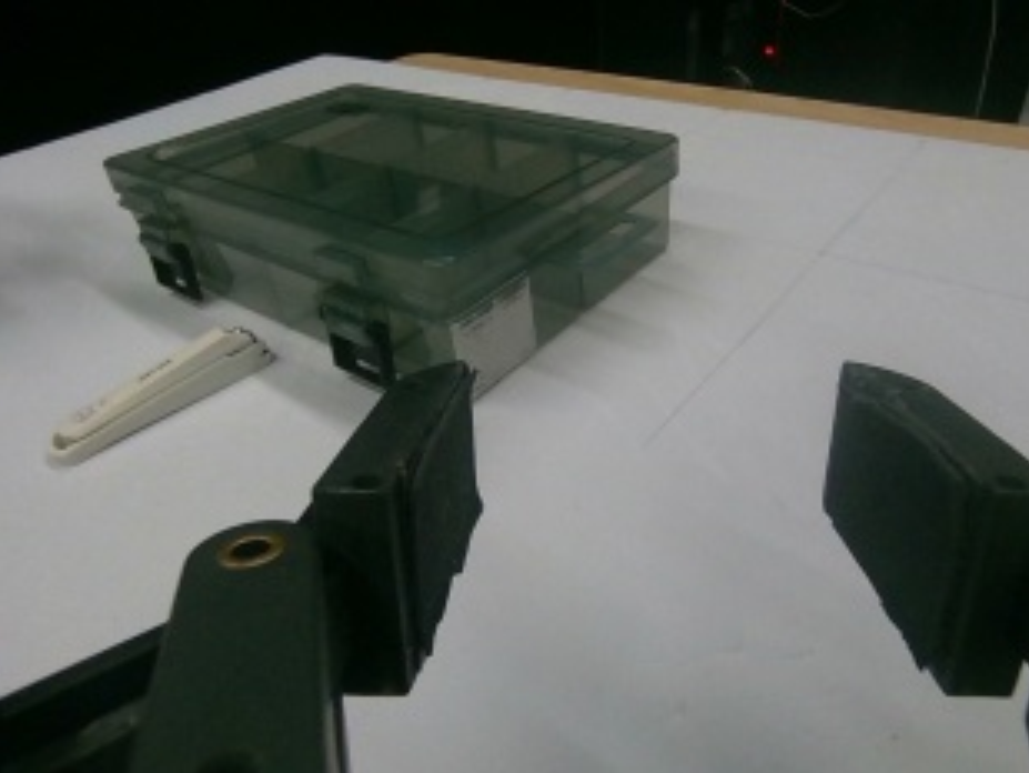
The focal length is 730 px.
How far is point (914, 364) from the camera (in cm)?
23.5
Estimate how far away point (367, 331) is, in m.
0.221
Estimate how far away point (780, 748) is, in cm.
14.1
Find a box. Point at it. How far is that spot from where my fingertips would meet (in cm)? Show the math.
Where the fingertips would meet: at (651, 441), depth ≈ 11.2 cm
Box: at (328, 231), depth ≈ 22.1 cm
Ahead = object depth - fingertip depth = 22.1 - 11.2 = 10.9 cm
Right of the fingertips ≈ -9.0 cm
Down from the fingertips ≈ -5.8 cm
Total distance = √(ahead² + right² + down²) = √(10.9² + (-9.0)² + (-5.8)²) = 15.3 cm
